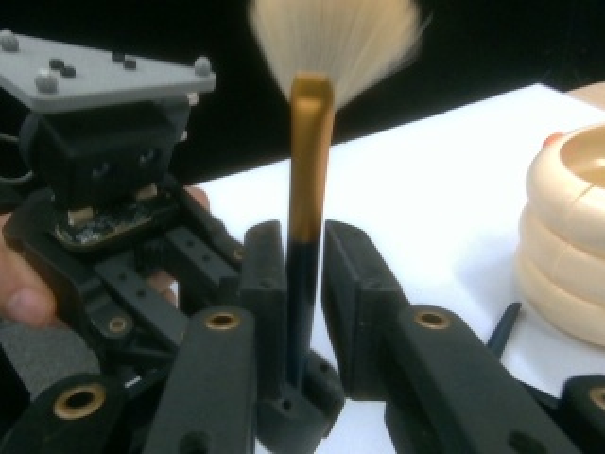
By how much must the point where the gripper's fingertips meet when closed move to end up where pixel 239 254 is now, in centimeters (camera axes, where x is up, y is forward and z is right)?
(-0.5, 5.2, -2.4)

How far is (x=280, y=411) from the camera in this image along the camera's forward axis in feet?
0.371

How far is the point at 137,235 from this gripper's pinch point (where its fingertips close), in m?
0.077

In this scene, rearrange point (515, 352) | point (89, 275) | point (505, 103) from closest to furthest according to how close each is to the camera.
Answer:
point (89, 275) → point (515, 352) → point (505, 103)

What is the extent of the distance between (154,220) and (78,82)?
2.25 inches

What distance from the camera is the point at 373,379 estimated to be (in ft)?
0.257

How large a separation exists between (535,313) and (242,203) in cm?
27.6

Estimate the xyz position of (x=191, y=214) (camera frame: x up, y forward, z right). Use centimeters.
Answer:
(0.5, 17.3, -4.8)

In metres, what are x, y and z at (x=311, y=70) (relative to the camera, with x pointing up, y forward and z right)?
(0.032, 0.084, 0.002)

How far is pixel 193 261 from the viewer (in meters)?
0.158

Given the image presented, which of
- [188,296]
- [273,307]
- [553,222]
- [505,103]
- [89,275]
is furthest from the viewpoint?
[505,103]

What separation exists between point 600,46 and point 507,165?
103.2cm

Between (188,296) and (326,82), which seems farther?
(188,296)

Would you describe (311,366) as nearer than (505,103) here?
Yes

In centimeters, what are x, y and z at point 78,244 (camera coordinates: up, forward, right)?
(-0.6, 14.0, -8.0)

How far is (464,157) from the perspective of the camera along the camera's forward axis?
0.427 metres

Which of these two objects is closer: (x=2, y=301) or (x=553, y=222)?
(x=2, y=301)

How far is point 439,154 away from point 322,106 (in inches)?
15.18

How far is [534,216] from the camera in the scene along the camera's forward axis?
249 millimetres

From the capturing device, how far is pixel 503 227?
13.37 inches

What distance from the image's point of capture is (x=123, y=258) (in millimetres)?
150

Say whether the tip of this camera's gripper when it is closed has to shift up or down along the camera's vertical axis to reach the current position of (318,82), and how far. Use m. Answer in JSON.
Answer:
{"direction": "up", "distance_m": 0.036}

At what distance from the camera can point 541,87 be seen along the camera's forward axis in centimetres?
51.3

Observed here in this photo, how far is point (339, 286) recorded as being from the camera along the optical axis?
0.270 feet

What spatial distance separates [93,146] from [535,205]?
22.3 centimetres

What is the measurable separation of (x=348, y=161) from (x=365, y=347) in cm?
39.8

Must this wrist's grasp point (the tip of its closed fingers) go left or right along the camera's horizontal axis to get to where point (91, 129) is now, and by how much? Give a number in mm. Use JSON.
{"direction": "left", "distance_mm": 72}
